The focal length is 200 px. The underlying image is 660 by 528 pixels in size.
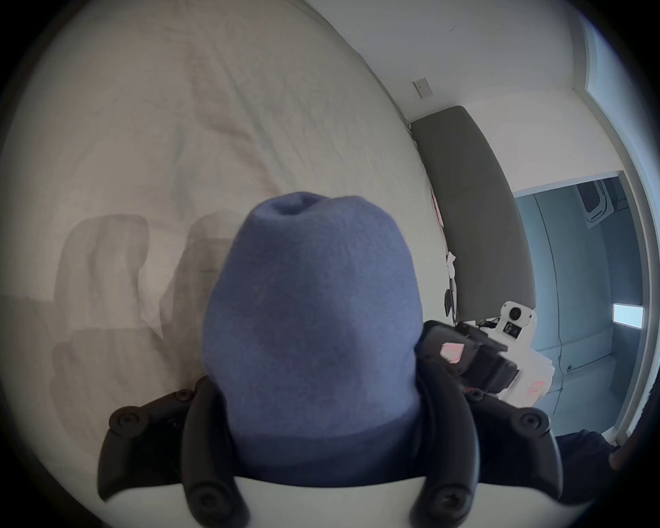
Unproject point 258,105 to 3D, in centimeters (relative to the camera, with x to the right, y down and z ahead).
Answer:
(-5.5, -12.1, 11.1)

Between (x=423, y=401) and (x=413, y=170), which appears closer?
(x=423, y=401)

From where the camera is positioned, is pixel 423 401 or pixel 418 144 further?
pixel 418 144

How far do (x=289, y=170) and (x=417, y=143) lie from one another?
1476mm

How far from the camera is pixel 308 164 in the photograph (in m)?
0.15

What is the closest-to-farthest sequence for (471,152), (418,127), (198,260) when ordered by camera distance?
1. (198,260)
2. (471,152)
3. (418,127)

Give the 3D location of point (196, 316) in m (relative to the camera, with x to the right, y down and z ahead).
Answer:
(-0.057, 0.022, 0.069)

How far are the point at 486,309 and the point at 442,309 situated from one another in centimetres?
55.6

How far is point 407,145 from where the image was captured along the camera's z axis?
71.5cm

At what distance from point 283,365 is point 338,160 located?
19.4cm

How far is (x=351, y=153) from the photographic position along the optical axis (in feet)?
0.71

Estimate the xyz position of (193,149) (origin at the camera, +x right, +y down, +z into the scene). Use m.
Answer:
(-0.070, -0.059, 0.073)

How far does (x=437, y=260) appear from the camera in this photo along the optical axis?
0.60m

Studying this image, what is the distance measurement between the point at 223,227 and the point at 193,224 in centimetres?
1.5

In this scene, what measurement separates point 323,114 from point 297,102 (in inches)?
1.75

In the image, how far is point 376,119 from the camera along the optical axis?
390mm

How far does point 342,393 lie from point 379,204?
237 mm

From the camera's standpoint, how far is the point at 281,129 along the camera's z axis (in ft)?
0.42

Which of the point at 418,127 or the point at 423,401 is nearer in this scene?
the point at 423,401

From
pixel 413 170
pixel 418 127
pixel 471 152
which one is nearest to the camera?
pixel 413 170

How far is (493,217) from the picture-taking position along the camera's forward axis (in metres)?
0.84

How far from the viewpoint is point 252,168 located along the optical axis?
103mm

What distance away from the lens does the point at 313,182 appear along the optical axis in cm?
14.7
